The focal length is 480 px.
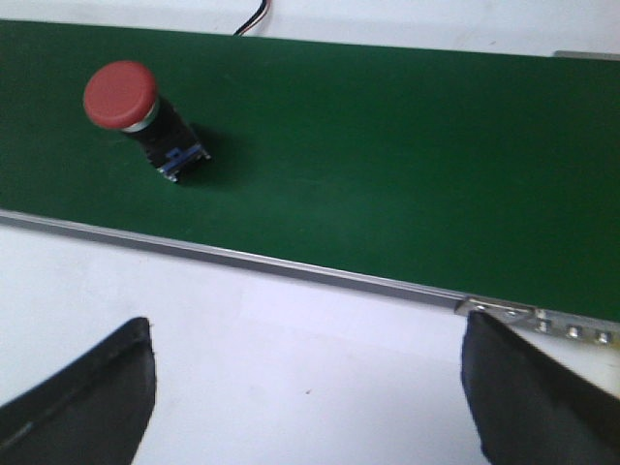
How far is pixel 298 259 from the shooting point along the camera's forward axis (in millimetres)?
274

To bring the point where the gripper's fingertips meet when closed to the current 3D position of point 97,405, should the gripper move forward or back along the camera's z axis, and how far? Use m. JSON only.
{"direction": "back", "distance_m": 0.032}

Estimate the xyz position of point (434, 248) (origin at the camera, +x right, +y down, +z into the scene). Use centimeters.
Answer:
(7.0, 1.5, 26.3)

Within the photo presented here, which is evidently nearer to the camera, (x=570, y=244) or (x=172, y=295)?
(x=570, y=244)

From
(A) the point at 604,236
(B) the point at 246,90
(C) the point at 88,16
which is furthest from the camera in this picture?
(C) the point at 88,16

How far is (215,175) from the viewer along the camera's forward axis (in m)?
0.298

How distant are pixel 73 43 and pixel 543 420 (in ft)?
1.230

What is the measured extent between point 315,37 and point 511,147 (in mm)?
198

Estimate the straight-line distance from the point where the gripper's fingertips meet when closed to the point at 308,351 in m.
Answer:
0.216

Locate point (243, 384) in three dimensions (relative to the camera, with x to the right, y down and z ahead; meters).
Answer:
(-0.043, 0.111, 0.326)

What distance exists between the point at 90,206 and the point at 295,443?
201 millimetres

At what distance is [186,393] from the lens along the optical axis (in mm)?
331

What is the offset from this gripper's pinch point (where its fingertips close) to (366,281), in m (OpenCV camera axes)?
(0.031, 0.002, 0.151)

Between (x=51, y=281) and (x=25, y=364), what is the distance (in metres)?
0.063

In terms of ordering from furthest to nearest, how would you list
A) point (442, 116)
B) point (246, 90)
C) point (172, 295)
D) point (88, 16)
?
point (88, 16)
point (172, 295)
point (246, 90)
point (442, 116)

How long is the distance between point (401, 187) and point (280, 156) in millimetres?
76

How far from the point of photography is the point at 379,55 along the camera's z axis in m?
0.301

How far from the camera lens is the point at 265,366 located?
32.7 centimetres

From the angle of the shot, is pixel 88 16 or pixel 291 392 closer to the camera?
pixel 291 392

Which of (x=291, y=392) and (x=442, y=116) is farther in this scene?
(x=291, y=392)

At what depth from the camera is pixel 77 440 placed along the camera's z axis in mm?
77

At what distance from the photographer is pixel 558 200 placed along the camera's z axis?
26.0 cm

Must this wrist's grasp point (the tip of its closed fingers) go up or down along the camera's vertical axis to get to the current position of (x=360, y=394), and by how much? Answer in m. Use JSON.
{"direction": "down", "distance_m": 0.081}

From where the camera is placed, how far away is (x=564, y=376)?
0.275 feet

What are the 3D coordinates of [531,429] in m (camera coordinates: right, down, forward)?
(0.039, 0.036, 0.084)

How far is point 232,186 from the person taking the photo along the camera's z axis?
0.964ft

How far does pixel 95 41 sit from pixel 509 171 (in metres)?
0.292
